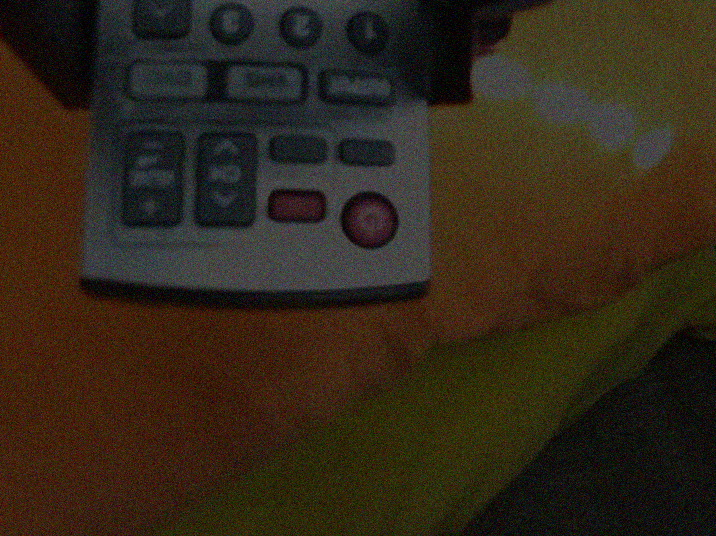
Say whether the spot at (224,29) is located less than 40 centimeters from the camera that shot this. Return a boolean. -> True
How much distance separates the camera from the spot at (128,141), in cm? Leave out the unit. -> 15.8
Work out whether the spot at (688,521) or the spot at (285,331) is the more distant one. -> spot at (688,521)
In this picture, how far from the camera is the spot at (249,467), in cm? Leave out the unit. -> 29.8
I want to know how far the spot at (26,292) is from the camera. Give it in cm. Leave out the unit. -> 24.9
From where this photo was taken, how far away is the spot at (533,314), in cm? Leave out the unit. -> 30.8
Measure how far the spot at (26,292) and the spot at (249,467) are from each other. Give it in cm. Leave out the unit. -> 8.4
